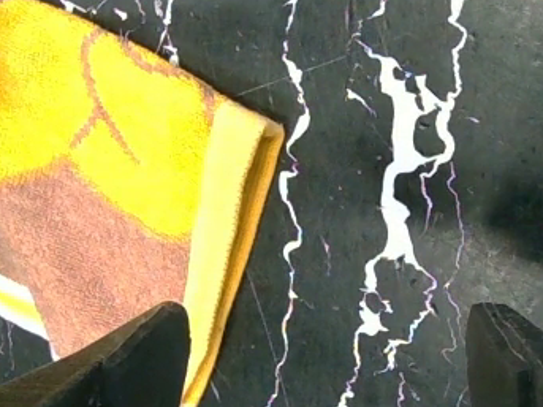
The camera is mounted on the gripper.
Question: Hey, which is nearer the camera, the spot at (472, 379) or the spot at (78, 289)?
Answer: The spot at (472, 379)

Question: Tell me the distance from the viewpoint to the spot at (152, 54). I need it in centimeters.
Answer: Around 22.7 cm

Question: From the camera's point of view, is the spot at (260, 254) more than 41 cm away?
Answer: No

